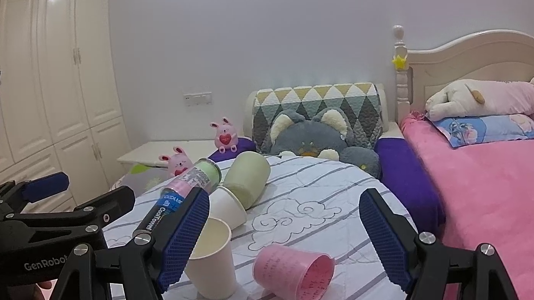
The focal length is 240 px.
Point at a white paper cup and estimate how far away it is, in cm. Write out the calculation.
Position in the image: (226, 207)
Opposite edges: (210, 194), (241, 225)
Size in pixels = sqrt((241 - 210)**2 + (225 - 194)**2) = 44 px
Physical size ~ 6.5 cm
Distance from the camera = focal length * physical size / size in pixels = 240 * 6.5 / 44 = 35.5 cm
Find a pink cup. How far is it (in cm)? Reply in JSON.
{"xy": [299, 276], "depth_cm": 19.0}
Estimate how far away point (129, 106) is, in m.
1.725
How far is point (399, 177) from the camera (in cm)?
67.3
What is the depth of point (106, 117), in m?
1.630
